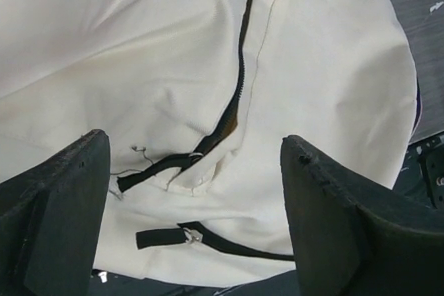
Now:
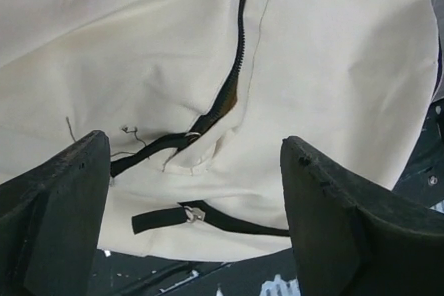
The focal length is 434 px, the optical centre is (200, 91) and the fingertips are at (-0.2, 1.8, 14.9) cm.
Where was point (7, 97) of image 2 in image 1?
[29, 114]
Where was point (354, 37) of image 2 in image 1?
[340, 77]
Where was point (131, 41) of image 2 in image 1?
[145, 67]
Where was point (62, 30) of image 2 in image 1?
[83, 55]
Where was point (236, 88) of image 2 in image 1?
[237, 112]
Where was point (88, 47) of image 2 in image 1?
[106, 71]
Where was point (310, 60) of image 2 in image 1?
[301, 94]
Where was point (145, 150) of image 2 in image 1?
[152, 168]
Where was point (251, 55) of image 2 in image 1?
[250, 85]
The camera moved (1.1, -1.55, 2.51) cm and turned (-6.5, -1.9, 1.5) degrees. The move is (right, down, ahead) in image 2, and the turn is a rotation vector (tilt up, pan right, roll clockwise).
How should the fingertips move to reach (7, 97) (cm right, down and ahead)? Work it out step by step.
In image 1: (29, 114)
Lens distortion: small
Corrected for the turn = (29, 114) rotated by (6.5, 1.9, -1.5) degrees = (45, 69)
Shift in x = 45 - 7 = 38 px
Pixels from centre = 45 - 200 = -155 px
Depth = (focal length * move right - pixels from centre * move ahead) / shift = (434 * 1.1 - (-155) * 2.51) / 38 = (477.4 - (-389.05)) / 38 = 866.45 / 38 = 22.8 cm
Right of the camera = (x - centre x) * depth / focal length = (7 - 200) * 22.8 / 434 = -10.1 cm
Down from the camera = (y - centre y) * depth / focal length = (97 - 91) * 22.8 / 434 = 0.3 cm
From the fingertips = (right, down, depth) - fingertips = (-10.1, 0.3, 22.8) - (-0.2, 1.8, 14.9) = (-9.9, -1.5, 7.9) cm
Between the fingers? no
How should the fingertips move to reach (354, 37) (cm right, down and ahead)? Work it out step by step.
In image 1: (340, 77)
Lens distortion: small
Corrected for the turn = (340, 77) rotated by (6.5, 1.9, -1.5) degrees = (357, 23)
Shift in y = 23 - 37 = -14 px
Pixels from centre = 23 - 91 = -68 px
Depth = (focal length * move down - pixels from centre * move ahead) / shift = (434 * (-1.55) - (-68) * 2.51) / (-14) = (-672.7 - (-170.68)) / (-14) = -502.02 / (-14) = 35.9 cm
Right of the camera = (x - centre x) * depth / focal length = (354 - 200) * 35.9 / 434 = 12.7 cm
Down from the camera = (y - centre y) * depth / focal length = (37 - 91) * 35.9 / 434 = -4.5 cm
From the fingertips = (right, down, depth) - fingertips = (12.7, -4.5, 35.9) - (-0.2, 1.8, 14.9) = (12.9, -6.3, 21.0) cm
Between the fingers? no
